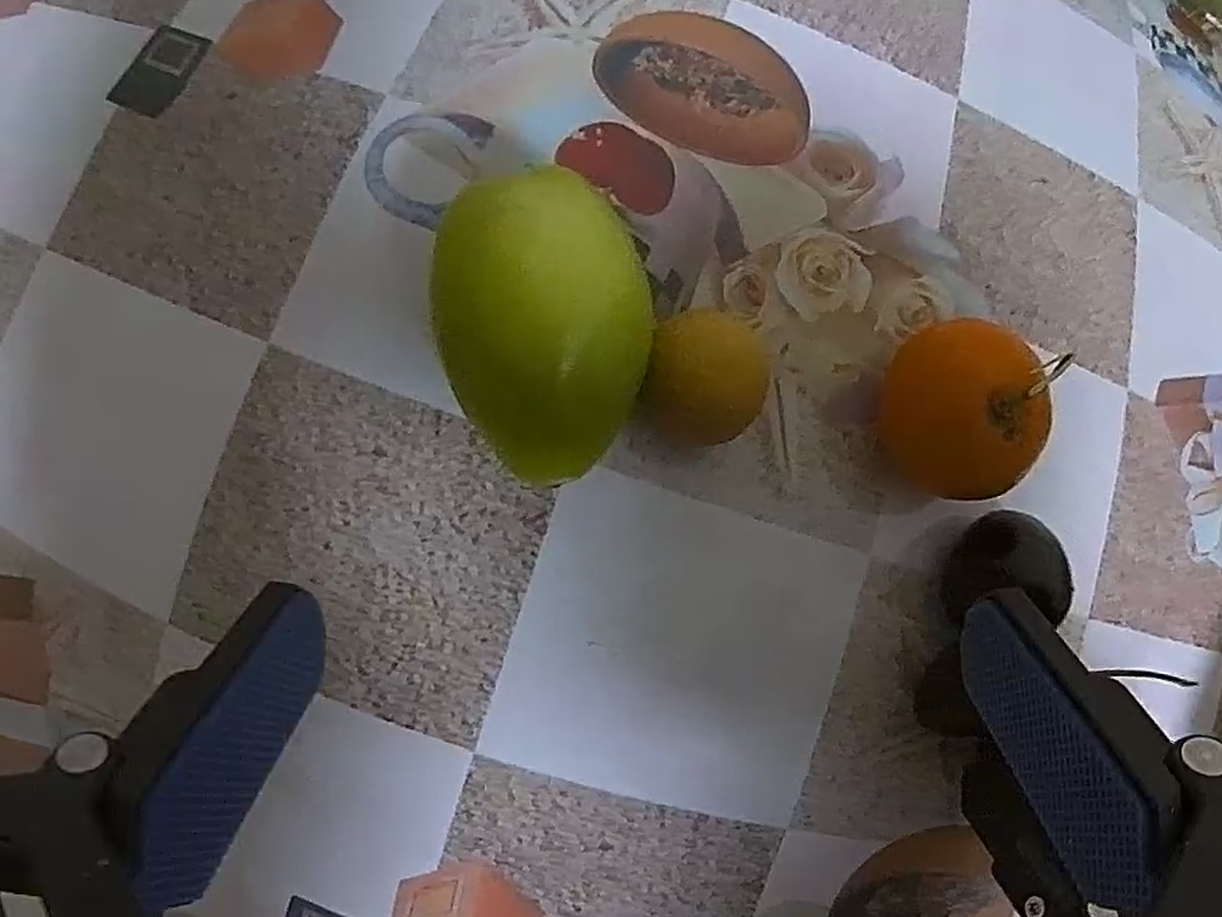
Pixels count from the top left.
The breadth of the green mango located at [536, 276] is about 0.037m.
In this image, the depth of the small yellow fruit located at [703, 393] is roughly 0.136m.
The distance from the green mango located at [536, 276] to the small yellow fruit located at [703, 393] is 0.037m.
